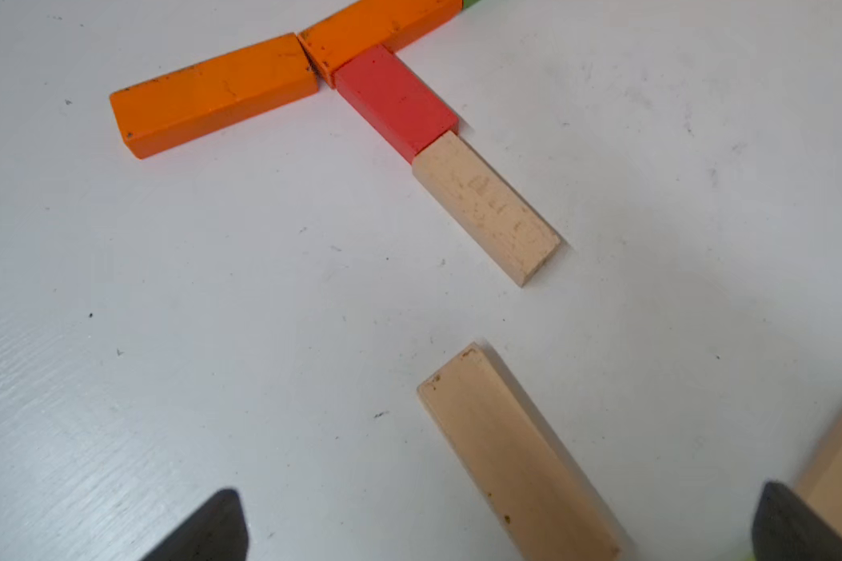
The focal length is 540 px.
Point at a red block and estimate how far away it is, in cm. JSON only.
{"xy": [381, 87], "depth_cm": 27.5}
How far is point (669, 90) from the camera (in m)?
0.313
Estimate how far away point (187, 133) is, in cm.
25.8
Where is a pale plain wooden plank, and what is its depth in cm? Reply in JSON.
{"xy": [536, 493], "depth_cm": 20.2}
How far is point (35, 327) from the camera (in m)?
0.220
